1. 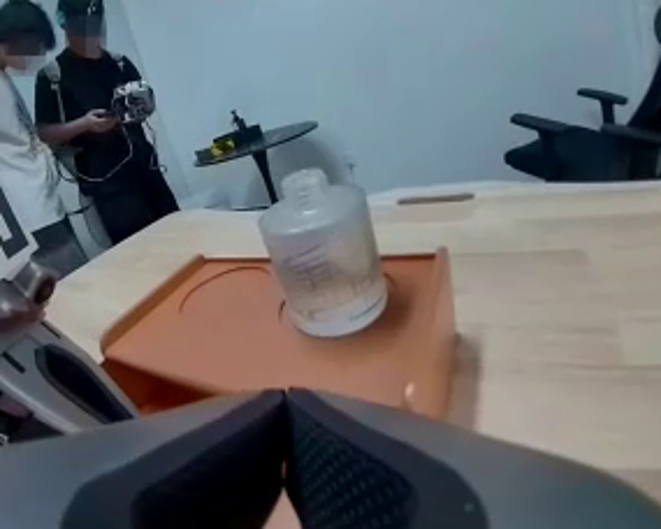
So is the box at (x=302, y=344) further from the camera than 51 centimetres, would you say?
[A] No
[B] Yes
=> [A]
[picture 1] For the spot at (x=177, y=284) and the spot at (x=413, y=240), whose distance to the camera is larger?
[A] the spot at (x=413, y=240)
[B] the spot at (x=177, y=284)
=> [A]
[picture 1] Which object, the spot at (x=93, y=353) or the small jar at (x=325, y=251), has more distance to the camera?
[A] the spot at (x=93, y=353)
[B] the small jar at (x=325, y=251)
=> [A]
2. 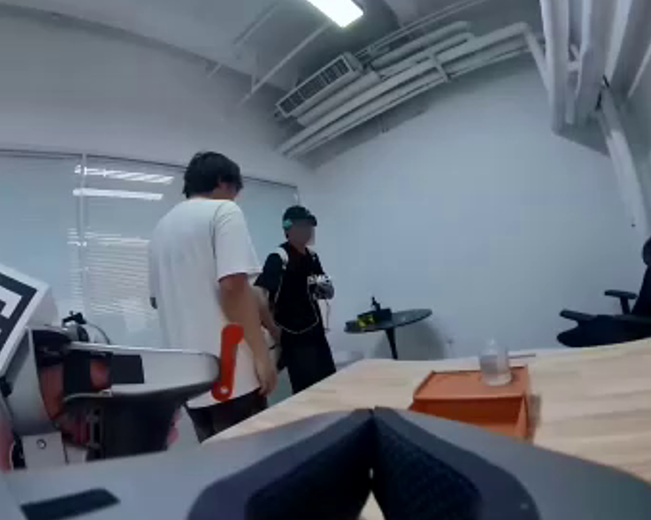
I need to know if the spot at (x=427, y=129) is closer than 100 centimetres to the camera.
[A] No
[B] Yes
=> [A]
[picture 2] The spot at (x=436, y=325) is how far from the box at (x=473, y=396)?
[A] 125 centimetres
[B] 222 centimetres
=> [B]
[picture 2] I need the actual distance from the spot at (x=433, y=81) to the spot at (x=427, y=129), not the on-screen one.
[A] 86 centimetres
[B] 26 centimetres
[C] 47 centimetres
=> [C]
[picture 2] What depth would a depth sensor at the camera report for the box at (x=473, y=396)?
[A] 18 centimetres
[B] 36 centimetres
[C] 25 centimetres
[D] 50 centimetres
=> [D]
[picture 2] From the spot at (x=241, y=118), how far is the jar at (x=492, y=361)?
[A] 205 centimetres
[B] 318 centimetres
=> [B]
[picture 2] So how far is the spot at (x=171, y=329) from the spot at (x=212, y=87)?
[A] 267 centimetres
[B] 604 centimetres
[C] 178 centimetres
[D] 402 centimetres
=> [A]
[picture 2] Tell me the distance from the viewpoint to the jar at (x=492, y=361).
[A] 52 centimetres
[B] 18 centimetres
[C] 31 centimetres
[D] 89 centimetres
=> [A]
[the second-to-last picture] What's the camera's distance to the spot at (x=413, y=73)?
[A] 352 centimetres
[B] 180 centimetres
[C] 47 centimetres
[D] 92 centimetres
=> [B]
